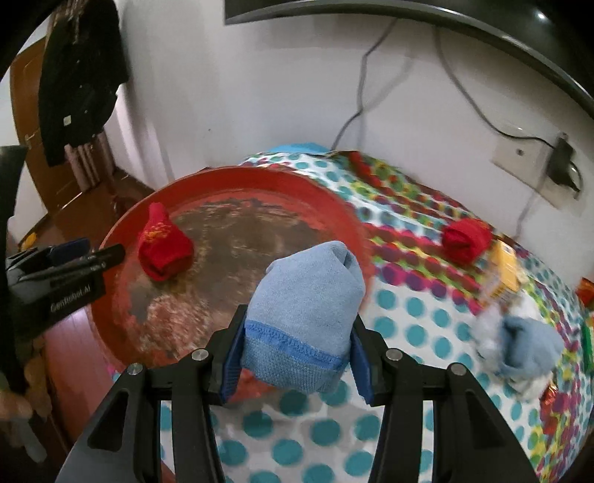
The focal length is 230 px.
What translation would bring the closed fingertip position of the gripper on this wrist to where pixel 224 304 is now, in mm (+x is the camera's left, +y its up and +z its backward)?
(74, -17, -93)

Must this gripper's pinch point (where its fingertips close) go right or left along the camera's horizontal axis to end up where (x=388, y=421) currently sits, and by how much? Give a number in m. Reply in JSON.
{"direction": "right", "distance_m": 0.024}

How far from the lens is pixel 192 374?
0.063 m

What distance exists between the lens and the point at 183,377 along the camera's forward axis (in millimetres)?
60

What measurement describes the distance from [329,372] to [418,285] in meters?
0.202

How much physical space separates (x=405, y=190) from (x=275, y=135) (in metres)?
0.307

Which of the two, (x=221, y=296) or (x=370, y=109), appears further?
(x=370, y=109)

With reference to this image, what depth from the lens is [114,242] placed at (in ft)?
0.817

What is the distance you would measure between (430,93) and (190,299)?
0.441 m

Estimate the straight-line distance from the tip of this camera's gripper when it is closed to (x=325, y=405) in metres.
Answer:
0.097

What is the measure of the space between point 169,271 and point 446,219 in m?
0.406

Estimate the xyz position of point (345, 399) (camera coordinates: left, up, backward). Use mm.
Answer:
(-41, -124, -161)

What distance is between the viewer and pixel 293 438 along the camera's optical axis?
138 millimetres

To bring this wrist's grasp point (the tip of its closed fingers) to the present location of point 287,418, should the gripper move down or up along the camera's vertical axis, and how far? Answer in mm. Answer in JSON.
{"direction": "down", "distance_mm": 98}

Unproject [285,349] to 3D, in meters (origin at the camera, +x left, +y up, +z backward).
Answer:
(0.004, -0.039, -0.086)

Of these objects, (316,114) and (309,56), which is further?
(316,114)

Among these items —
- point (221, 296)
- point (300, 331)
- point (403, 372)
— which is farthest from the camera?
point (221, 296)

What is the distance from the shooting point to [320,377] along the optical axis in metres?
0.084

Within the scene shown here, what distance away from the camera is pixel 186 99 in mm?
528

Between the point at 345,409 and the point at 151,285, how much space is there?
0.244 metres

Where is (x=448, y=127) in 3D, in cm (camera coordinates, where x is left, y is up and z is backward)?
(-24.6, 20.0, -26.7)

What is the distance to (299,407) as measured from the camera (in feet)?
0.512

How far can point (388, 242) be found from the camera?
28.4cm

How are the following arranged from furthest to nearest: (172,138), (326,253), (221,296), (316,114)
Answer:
(172,138), (316,114), (221,296), (326,253)

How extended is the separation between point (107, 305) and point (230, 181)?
259 millimetres

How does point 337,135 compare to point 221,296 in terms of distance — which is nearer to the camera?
point 221,296

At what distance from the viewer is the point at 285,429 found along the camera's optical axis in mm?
143
